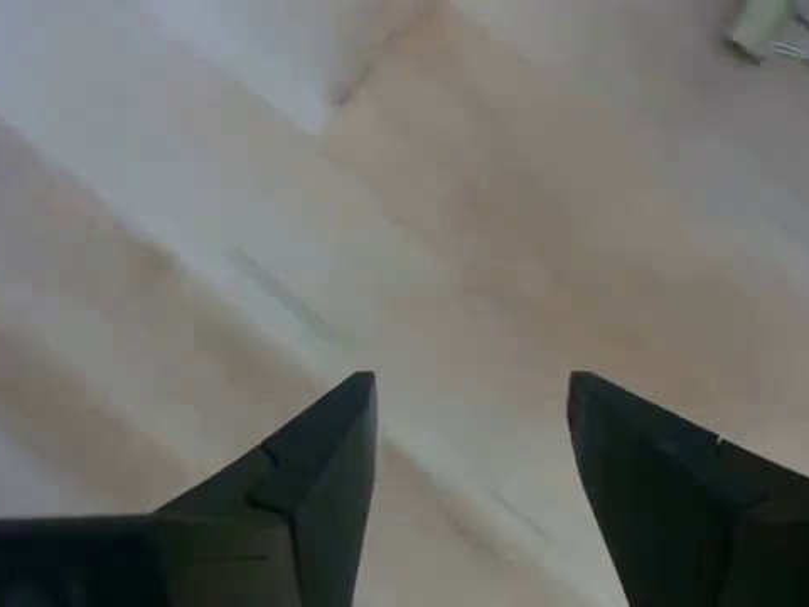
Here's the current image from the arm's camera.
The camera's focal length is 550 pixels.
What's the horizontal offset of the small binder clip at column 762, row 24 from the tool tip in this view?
Roughly 5.8 centimetres right for the small binder clip at column 762, row 24.
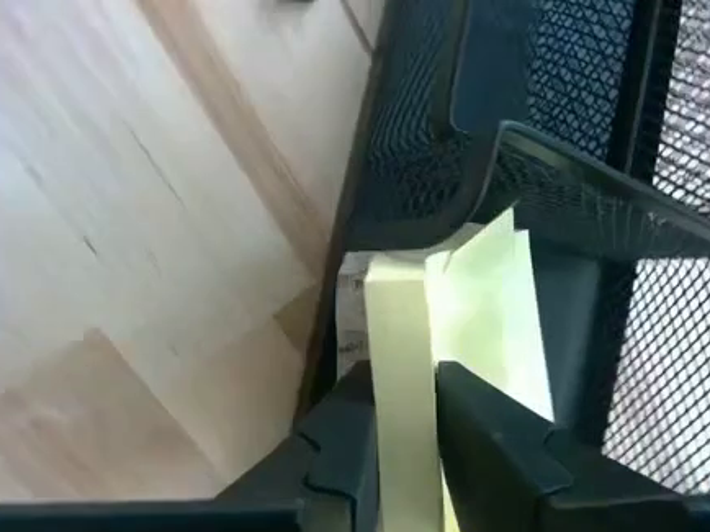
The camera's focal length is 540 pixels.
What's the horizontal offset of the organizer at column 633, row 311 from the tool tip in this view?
Roughly 7.6 centimetres right for the organizer at column 633, row 311.
